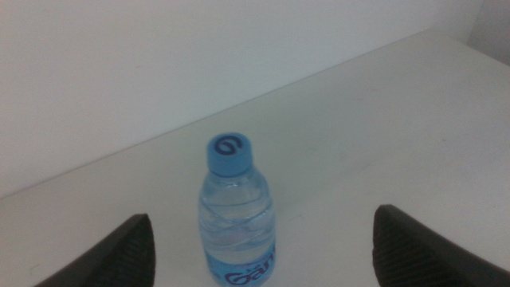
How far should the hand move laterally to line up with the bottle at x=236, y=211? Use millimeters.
17mm to the left
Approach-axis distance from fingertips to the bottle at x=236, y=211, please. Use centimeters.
About 12.8cm
